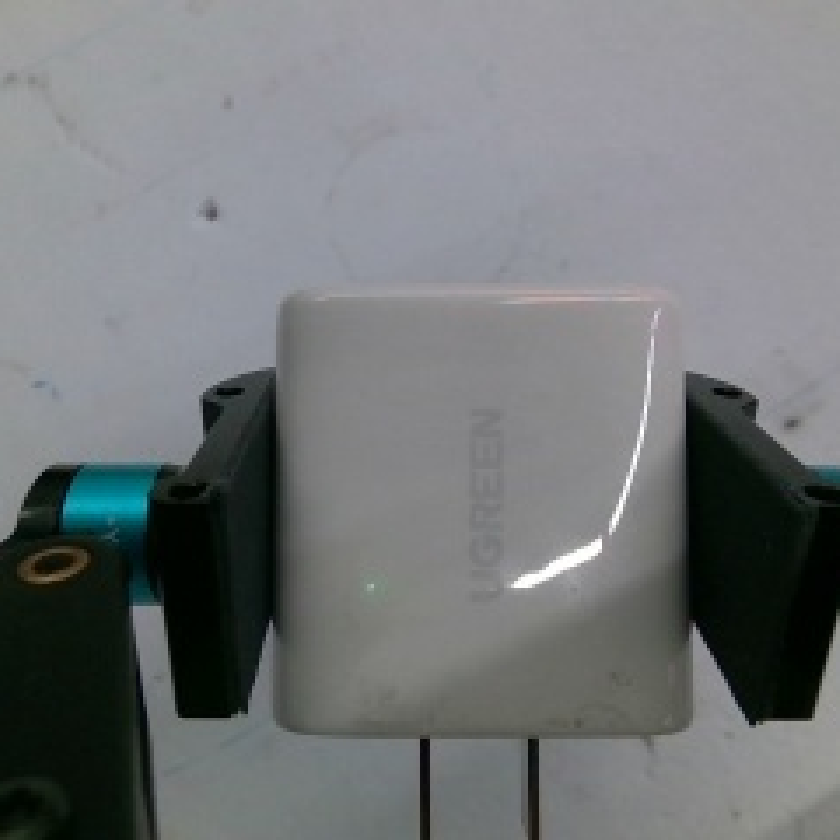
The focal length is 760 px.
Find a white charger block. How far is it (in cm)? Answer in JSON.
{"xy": [488, 610], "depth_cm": 9.3}
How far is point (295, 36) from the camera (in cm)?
20.6
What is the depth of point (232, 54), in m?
0.204
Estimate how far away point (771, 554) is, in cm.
7.9
